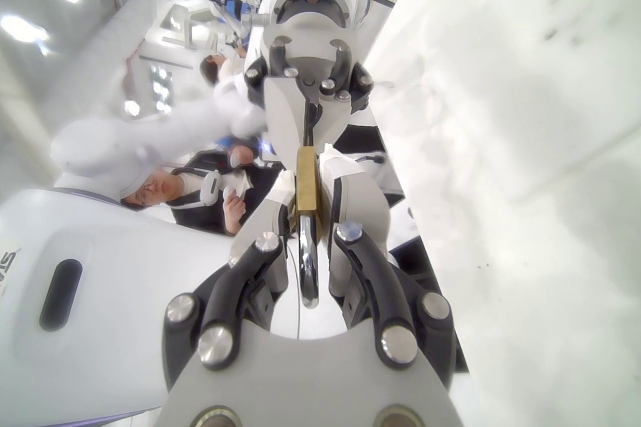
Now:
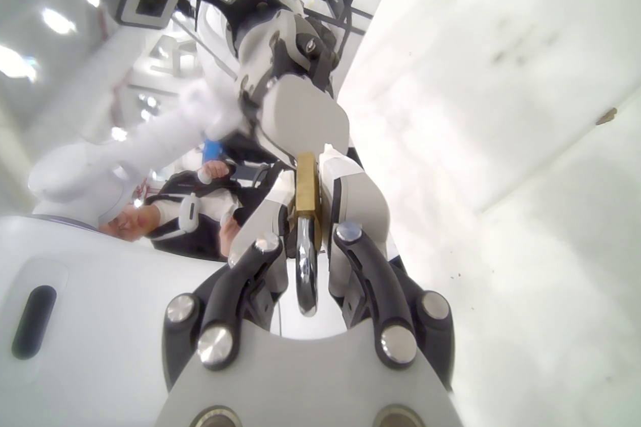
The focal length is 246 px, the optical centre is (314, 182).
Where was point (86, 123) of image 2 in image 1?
[99, 95]
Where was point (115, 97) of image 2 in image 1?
[128, 69]
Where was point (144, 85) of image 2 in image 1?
[156, 57]
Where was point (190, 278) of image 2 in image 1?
[211, 254]
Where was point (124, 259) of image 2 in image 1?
[147, 234]
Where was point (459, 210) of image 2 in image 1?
[492, 199]
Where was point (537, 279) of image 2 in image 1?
[573, 275]
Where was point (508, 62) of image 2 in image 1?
[560, 41]
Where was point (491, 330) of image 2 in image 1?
[516, 322]
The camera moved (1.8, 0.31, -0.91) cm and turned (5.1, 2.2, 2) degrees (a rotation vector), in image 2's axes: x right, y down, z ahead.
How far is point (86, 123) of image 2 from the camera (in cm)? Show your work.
Same point in image 1: (99, 95)
Lens distortion: too large to triangulate
Depth by eye ~ 356.1 cm
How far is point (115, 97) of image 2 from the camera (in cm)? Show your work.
Same point in image 1: (128, 69)
Lens distortion: too large to triangulate
Depth by eye ~ 414.9 cm
